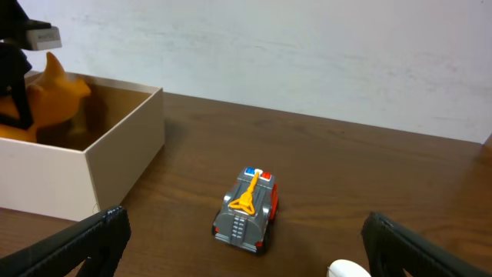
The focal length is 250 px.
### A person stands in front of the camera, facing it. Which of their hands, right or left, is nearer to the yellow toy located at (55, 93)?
Right.

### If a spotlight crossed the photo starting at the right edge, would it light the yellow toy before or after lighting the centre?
After.

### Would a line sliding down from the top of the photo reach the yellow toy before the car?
Yes.

